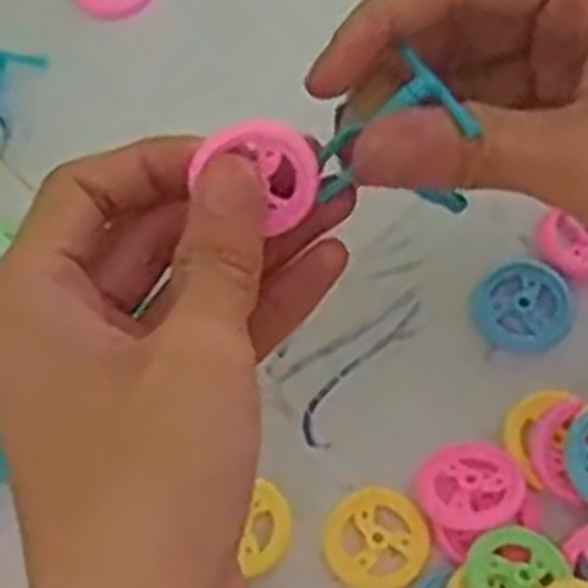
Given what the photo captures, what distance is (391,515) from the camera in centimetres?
29.6

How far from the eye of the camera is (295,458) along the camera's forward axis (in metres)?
0.304

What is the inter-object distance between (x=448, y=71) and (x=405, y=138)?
0.137ft

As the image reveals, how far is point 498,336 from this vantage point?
1.040ft

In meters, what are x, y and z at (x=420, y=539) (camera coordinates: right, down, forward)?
(0.036, 0.069, 0.293)

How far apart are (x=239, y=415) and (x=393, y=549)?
10.9 cm

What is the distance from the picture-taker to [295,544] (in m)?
0.295

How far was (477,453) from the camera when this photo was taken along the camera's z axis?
298 mm

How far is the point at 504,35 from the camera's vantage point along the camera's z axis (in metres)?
0.269

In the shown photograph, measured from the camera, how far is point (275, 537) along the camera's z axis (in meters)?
0.294

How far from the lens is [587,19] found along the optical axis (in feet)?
0.803

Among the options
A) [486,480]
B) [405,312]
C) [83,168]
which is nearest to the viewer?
[83,168]

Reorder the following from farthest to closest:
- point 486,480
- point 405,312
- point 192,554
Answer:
point 405,312
point 486,480
point 192,554

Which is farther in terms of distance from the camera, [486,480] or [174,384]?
[486,480]

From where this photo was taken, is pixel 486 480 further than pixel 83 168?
Yes

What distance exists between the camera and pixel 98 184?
0.244 m

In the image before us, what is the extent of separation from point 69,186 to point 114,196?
0.035 ft

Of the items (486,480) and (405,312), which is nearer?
(486,480)

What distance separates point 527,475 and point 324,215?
0.101 meters

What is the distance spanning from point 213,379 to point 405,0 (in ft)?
0.343

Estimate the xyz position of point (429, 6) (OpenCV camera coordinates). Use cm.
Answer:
(3.1, -6.6, 24.8)

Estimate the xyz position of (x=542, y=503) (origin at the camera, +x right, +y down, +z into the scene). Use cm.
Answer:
(7.1, 5.9, 29.5)
